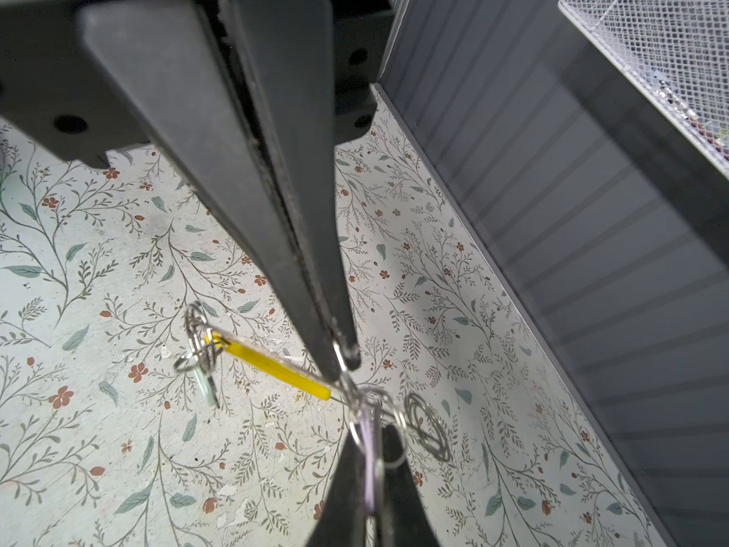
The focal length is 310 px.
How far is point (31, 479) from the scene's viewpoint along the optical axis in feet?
0.961

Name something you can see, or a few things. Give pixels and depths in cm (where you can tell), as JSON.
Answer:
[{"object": "counter", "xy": [93, 428], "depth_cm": 32.2}, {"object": "flat yellow tag", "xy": [269, 368]}, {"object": "pale key", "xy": [205, 386]}, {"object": "keyring", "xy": [421, 430]}]

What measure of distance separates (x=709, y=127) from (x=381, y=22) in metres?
0.400

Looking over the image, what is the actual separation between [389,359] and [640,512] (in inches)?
18.22

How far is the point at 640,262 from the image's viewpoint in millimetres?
448

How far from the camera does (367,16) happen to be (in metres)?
0.086

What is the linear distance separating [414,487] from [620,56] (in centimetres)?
45.6

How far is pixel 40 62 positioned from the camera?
60mm

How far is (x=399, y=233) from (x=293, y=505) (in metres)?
0.416

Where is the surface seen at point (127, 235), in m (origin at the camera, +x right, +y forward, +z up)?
(-0.314, 0.420, 0.048)

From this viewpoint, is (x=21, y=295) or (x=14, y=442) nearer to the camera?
(x=14, y=442)

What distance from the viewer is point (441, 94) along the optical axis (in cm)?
68.3

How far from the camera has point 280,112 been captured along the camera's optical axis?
0.208ft

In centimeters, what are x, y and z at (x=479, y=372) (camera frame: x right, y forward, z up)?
(18.9, 50.2, -15.2)

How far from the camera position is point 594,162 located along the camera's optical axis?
468 mm

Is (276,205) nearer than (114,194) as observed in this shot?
Yes

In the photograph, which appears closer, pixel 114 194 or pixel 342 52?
pixel 342 52

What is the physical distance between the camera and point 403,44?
0.744 m
